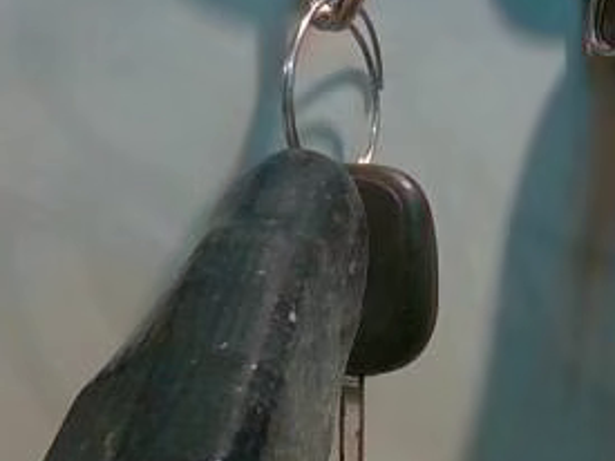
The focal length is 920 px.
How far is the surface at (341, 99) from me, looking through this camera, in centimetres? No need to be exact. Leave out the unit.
16

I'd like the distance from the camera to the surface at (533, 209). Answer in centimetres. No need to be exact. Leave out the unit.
18

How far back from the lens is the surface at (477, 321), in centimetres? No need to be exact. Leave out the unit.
18

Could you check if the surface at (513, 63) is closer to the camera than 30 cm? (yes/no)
Yes

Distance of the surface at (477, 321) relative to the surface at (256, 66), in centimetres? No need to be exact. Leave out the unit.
7

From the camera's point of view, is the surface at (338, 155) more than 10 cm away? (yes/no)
Yes

